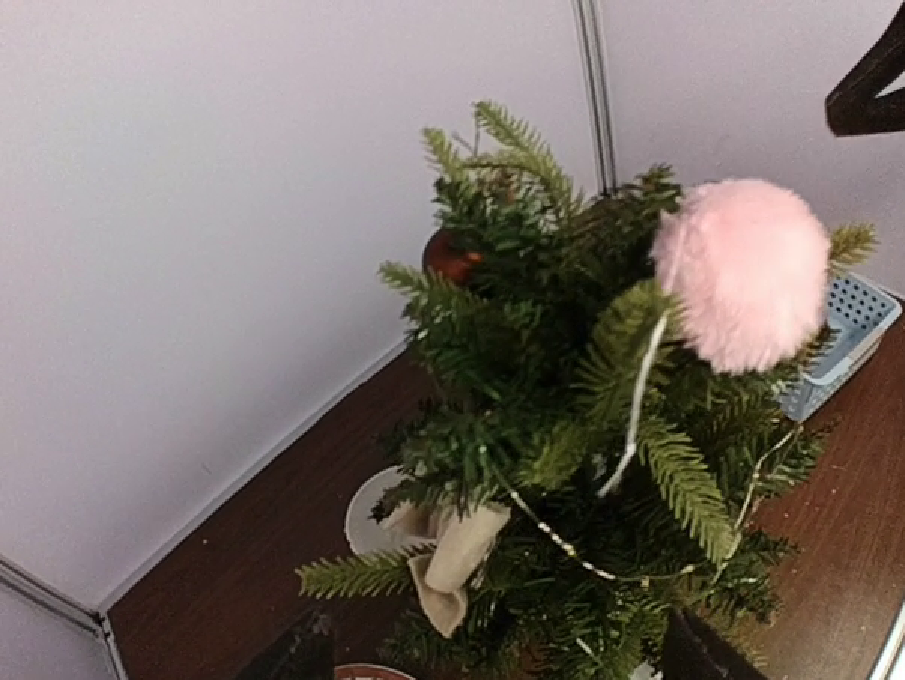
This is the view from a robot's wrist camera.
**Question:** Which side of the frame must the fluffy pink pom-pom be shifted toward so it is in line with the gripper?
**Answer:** Left.

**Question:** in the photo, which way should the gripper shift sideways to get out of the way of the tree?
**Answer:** Left.

